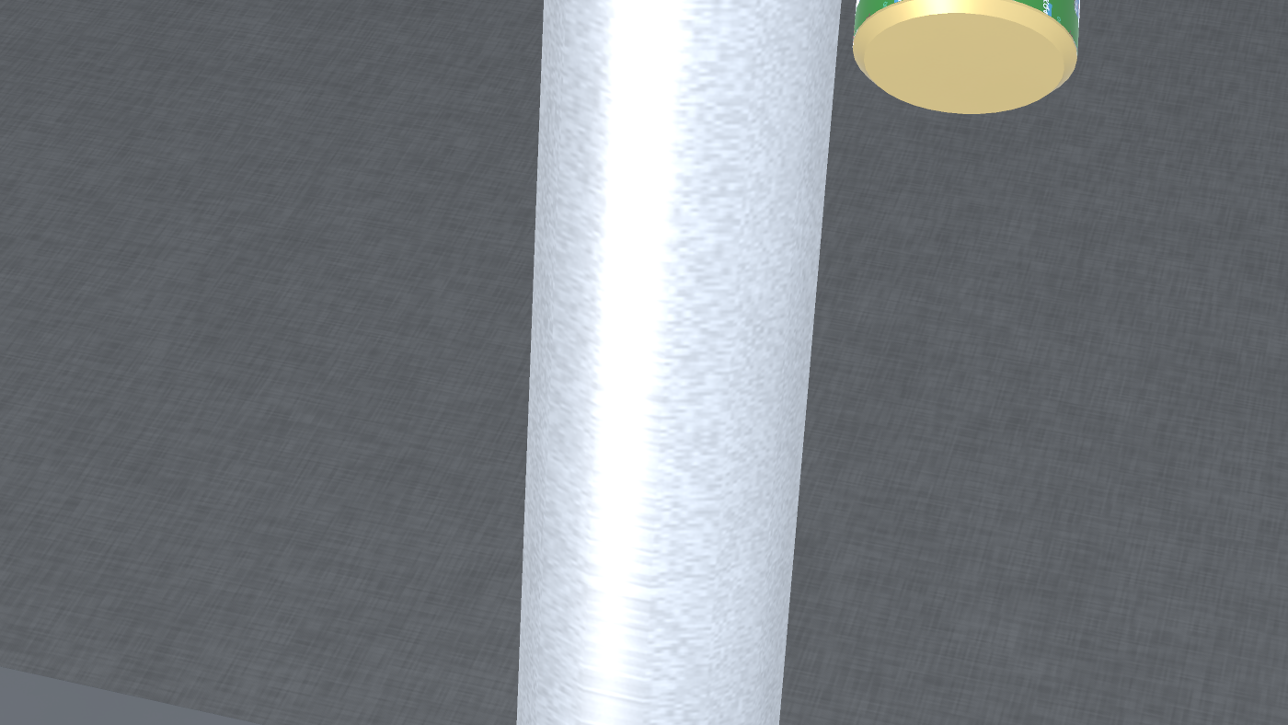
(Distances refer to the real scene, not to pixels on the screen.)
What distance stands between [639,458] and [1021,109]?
2191mm

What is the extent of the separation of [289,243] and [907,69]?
5.056 ft

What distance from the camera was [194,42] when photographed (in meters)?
2.713

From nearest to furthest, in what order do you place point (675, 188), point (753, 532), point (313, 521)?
point (675, 188) → point (753, 532) → point (313, 521)

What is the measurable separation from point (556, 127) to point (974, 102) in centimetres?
53.0

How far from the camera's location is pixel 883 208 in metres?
2.507

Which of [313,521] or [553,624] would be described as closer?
[553,624]

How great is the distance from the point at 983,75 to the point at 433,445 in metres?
1.320

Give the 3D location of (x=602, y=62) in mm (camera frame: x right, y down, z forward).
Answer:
(-7, -47, 457)

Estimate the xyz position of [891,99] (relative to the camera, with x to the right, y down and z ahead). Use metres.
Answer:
(0.226, -0.239, 2.644)

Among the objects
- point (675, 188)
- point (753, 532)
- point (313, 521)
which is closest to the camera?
point (675, 188)

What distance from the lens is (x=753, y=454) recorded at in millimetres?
488

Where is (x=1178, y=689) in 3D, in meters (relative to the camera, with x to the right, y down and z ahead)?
(0.376, 0.230, 2.041)

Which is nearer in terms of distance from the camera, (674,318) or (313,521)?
(674,318)

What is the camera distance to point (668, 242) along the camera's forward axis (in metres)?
0.465

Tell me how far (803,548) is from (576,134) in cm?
170.3

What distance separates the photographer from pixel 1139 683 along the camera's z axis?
6.710 feet

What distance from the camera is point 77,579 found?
212.3 cm

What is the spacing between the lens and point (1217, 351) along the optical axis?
2.350 m

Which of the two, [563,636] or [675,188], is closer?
[675,188]

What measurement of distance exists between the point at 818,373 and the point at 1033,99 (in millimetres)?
1350

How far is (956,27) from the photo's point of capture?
3.082 feet

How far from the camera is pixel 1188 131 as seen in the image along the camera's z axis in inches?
102.65
